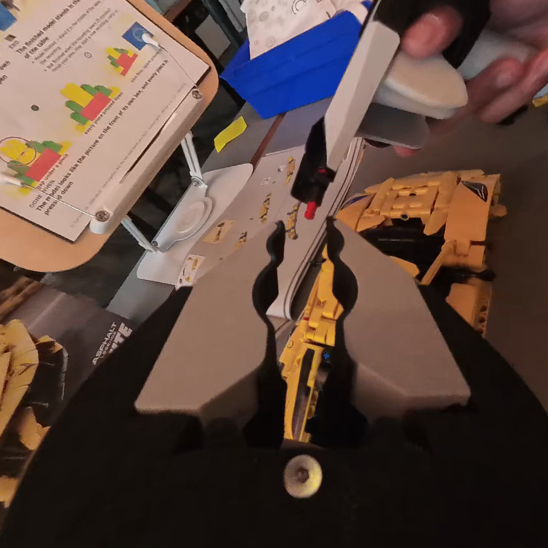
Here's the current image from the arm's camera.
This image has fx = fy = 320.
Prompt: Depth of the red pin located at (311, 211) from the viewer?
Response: 14.9 cm

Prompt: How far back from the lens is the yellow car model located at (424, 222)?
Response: 22.4 cm

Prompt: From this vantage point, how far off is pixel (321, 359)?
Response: 19.1 cm

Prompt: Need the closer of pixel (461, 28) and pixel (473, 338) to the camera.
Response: pixel (473, 338)

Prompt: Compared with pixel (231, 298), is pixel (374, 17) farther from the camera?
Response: yes

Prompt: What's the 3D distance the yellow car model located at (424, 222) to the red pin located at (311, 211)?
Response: 12.2 cm

